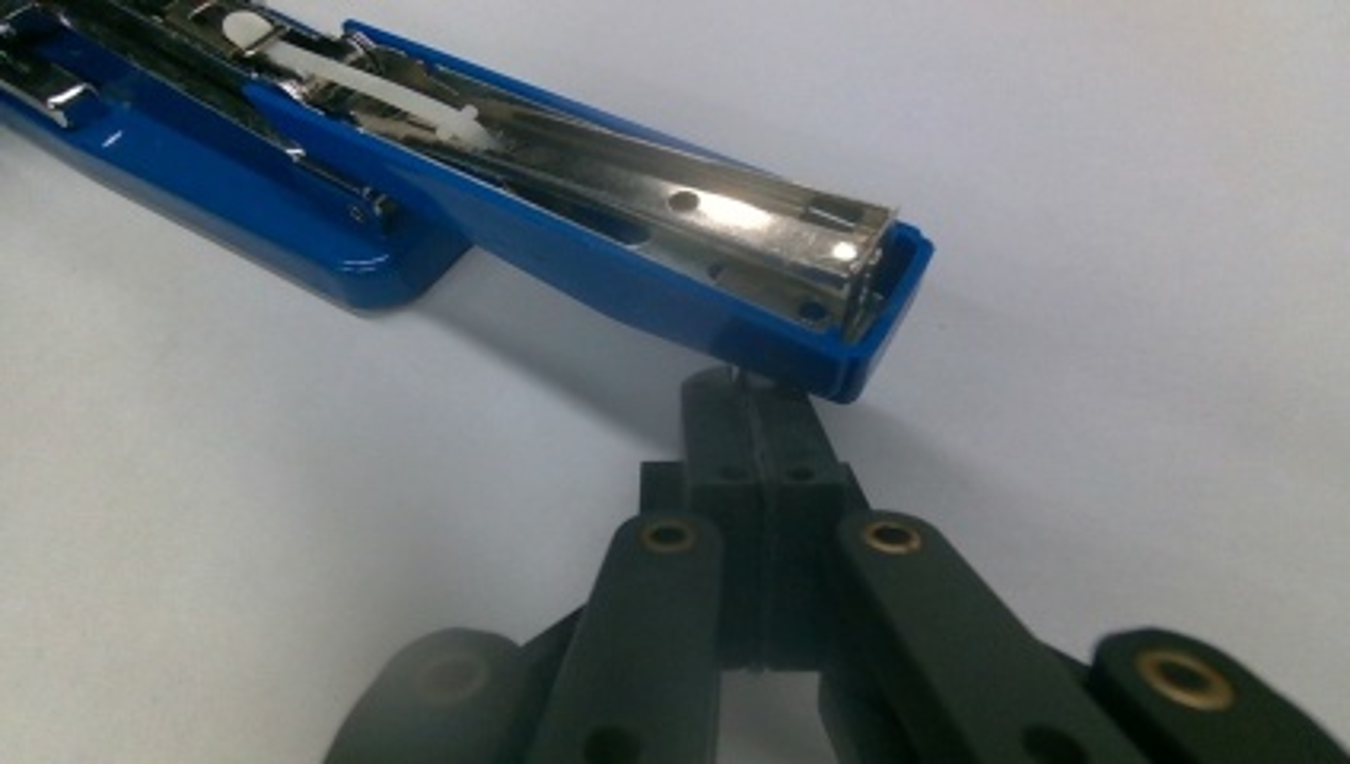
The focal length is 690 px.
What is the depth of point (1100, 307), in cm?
13.1
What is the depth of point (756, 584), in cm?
7.4
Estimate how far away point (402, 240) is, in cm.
12.6
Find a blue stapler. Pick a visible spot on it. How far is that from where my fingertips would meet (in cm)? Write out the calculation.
Where the fingertips would meet: at (728, 421), depth ≈ 11.2 cm
Blue stapler: at (345, 151), depth ≈ 11.4 cm
Ahead = object depth - fingertip depth = 11.4 - 11.2 = 0.2 cm
Right of the fingertips ≈ -6.3 cm
Down from the fingertips ≈ -4.5 cm
Distance = √(ahead² + right² + down²) = √(0.2² + (-6.3)² + (-4.5)²) = 7.7 cm
